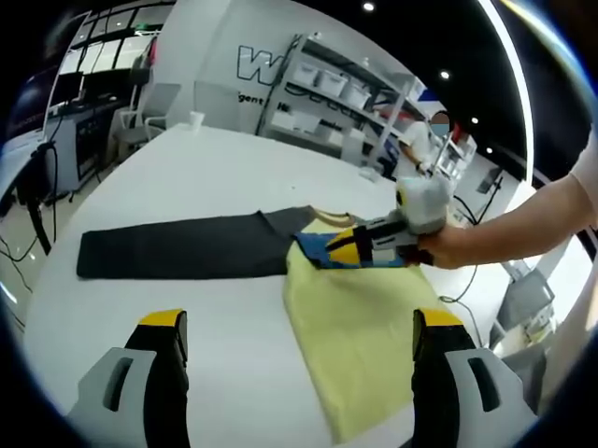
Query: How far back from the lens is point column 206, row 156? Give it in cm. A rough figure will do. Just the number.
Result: 52
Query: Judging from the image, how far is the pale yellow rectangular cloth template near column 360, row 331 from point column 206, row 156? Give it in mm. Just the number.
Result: 578
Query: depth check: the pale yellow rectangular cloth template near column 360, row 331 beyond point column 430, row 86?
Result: no
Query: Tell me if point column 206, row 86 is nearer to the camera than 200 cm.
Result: yes
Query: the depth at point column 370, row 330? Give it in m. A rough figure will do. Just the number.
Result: 0.24
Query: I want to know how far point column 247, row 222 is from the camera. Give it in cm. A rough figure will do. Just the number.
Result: 33
